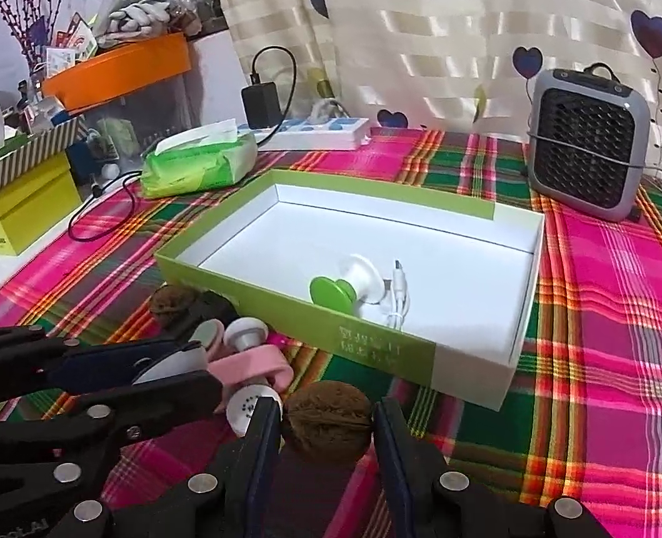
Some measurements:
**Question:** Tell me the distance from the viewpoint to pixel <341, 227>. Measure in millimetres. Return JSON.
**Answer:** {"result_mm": 319}

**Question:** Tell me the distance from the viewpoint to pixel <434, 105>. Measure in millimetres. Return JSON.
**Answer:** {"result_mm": 508}

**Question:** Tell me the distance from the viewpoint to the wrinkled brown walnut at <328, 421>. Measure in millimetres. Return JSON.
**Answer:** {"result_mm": 107}

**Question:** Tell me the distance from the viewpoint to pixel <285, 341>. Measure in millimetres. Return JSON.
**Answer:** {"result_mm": 223}

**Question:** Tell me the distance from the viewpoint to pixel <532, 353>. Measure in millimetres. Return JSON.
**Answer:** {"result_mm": 193}

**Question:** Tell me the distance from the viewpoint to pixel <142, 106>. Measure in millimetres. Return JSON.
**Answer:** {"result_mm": 555}

